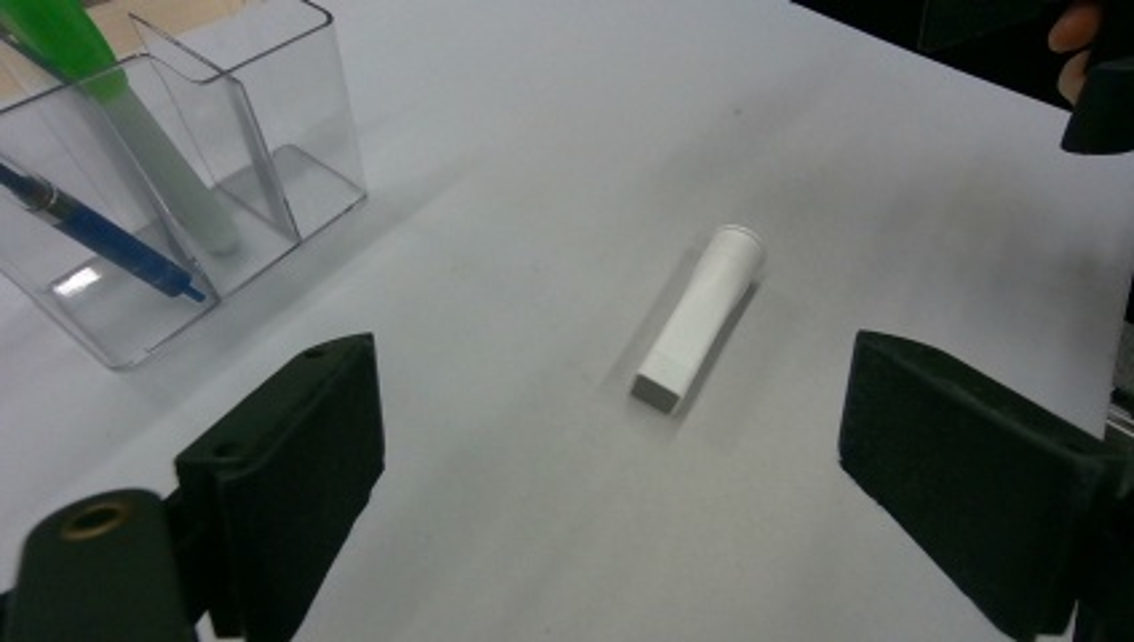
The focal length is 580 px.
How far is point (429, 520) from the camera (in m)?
0.195
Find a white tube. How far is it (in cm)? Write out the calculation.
Location: (731, 263)
Endpoints: (677, 304), (719, 328)
Size in pixels = sqrt((719 - 677)^2 + (328 - 304)^2) = 48 px
Actual size ≈ 1.9 cm
Depth = focal length * actual size / size in pixels = 580 * 1.9 / 48 = 23.0 cm
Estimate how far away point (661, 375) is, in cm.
21.4
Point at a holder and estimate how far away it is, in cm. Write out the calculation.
Location: (193, 140)
Endpoints: (13, 280), (335, 41)
Size in pixels = sqrt((335 - 13)^2 + (280 - 41)^2) = 401 px
Actual size ≈ 12.5 cm
Depth = focal length * actual size / size in pixels = 580 * 12.5 / 401 = 18.1 cm
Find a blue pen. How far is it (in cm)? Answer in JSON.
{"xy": [41, 196], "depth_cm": 15.8}
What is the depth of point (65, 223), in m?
0.167
